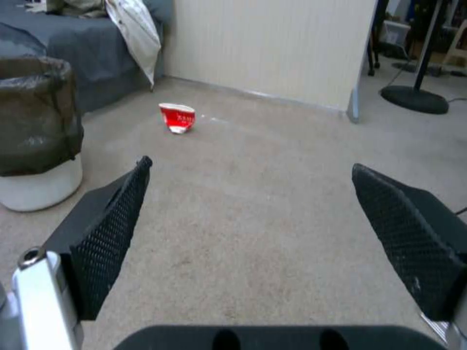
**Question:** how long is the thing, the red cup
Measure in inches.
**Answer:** 5.7 in

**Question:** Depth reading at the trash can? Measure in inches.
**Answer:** 21.6 in

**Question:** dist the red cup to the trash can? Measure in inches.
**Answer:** 20.3 in

